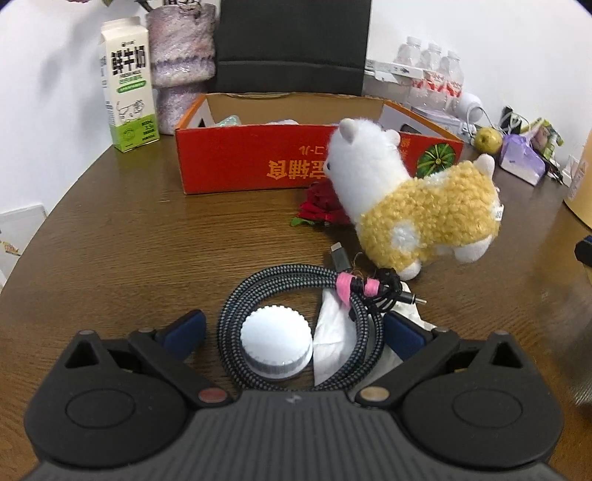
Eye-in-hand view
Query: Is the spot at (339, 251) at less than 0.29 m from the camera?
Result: yes
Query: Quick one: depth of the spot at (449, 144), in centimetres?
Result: 27.3 cm
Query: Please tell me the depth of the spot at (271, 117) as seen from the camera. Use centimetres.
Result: 43.5 cm
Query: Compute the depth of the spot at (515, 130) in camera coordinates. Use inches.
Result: 21.4 in
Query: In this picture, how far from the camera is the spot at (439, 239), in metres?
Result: 0.148 m
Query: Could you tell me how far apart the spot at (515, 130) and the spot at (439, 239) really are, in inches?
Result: 29.4 in
